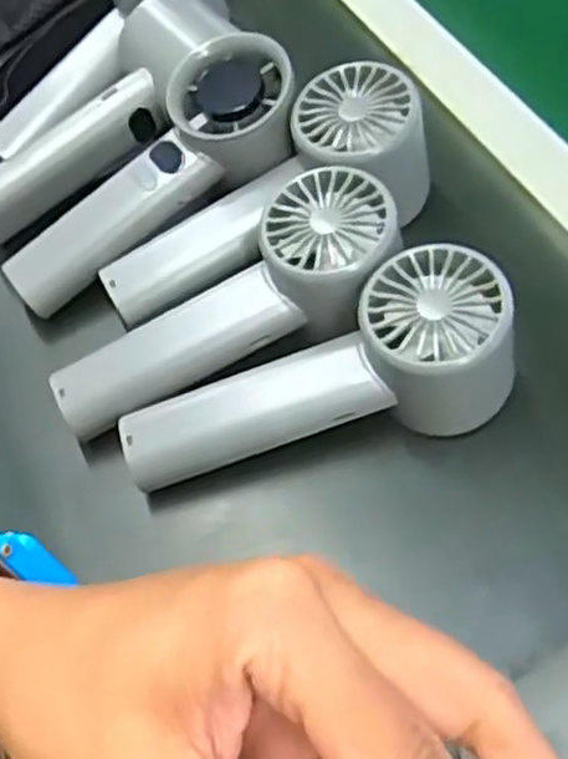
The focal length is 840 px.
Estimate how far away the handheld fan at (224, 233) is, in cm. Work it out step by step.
Edge pixels: (100, 273), (427, 150)
Actual size ≈ 15.8 cm
Apparent size = √((427 − 100)² + (273 − 150)²) = 349 px
Depth = focal length × actual size / apparent size = 840 × 15.8 / 349 = 38.0 cm
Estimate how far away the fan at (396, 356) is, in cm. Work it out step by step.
Edge pixels: (120, 421), (513, 346)
Actual size ≈ 15.9 cm
Apparent size = √((513 − 120)² + (421 − 346)²) = 400 px
Depth = focal length × actual size / apparent size = 840 × 15.9 / 400 = 33.4 cm
